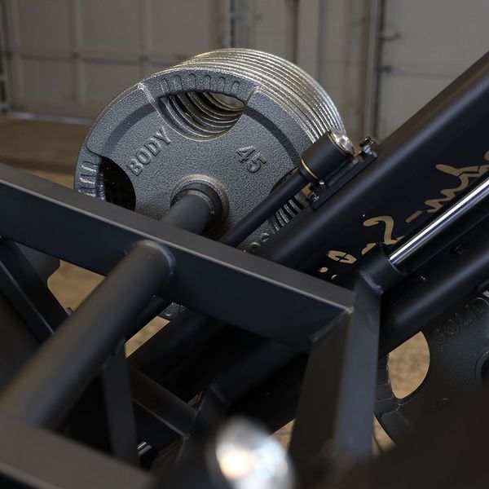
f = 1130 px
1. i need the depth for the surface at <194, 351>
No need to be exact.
6ft
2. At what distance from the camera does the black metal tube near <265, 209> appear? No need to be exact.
6ft
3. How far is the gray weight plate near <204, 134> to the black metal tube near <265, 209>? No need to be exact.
1ft
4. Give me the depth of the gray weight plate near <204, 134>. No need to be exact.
7ft
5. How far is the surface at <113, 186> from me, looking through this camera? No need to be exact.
7ft
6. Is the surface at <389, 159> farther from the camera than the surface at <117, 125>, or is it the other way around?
The surface at <117, 125>
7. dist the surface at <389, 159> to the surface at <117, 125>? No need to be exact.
2ft
